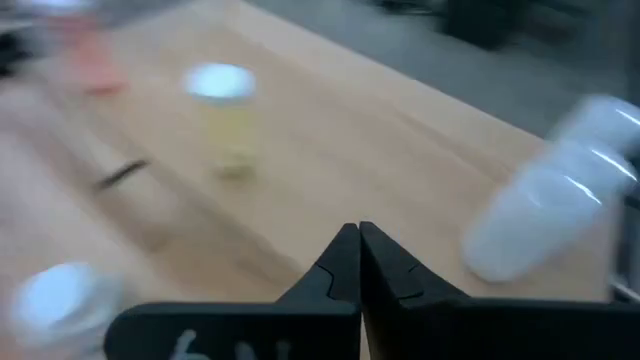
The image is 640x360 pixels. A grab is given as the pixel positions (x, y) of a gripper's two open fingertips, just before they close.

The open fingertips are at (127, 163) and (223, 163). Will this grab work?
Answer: No

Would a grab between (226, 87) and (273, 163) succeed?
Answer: Yes

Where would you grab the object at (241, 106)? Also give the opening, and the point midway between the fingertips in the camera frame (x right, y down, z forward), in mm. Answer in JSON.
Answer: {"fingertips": [[186, 126], [271, 128]], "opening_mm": 47, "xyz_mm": [-56, -32, 185]}

